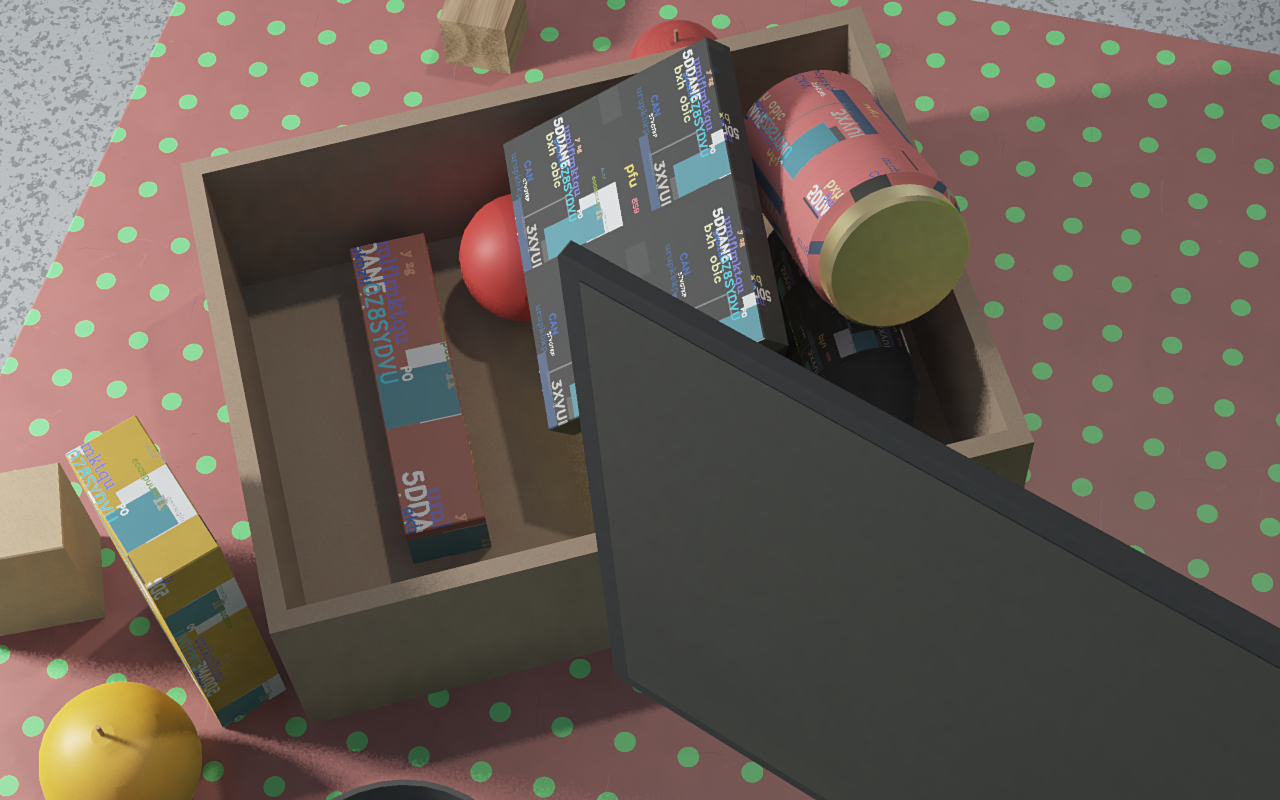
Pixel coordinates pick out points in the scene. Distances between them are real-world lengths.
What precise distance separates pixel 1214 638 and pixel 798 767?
0.361 m

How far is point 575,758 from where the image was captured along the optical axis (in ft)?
3.964

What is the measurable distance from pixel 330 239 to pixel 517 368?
13.8 centimetres

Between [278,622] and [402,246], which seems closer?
[278,622]

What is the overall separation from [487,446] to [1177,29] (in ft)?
4.490

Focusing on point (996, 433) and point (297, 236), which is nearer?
point (996, 433)

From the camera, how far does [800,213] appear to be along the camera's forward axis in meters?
1.164

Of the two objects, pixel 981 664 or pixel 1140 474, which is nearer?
pixel 981 664

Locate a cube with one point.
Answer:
(483, 32)

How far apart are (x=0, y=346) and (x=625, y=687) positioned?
1.254m

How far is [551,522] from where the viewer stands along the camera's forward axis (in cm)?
127.7

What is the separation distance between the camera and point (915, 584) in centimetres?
81.3

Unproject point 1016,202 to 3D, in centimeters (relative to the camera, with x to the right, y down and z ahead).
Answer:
(23.0, -12.1, 137.6)

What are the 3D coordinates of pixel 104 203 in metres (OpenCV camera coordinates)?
(-0.335, -0.123, 1.406)

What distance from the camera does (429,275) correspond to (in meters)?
1.319

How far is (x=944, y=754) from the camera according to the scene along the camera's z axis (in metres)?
0.923

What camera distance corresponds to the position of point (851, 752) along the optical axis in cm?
98.6

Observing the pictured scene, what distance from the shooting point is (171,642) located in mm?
1231
